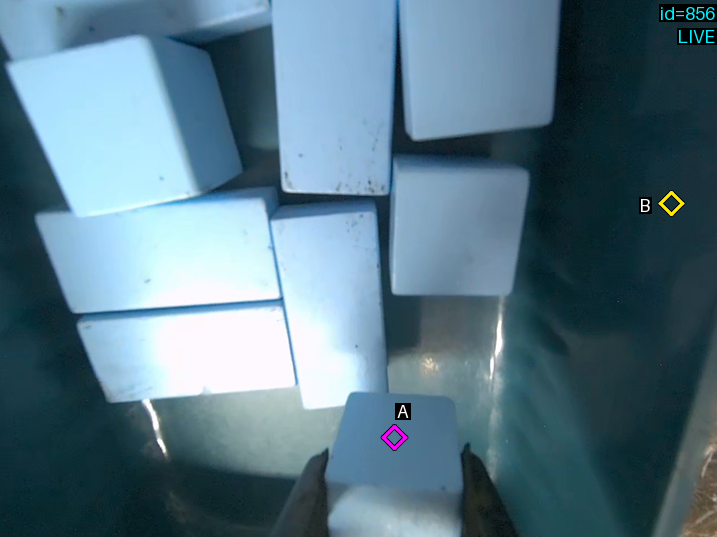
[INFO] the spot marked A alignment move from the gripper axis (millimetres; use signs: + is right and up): 1, 11
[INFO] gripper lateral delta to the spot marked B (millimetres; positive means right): 48
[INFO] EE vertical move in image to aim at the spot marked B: up
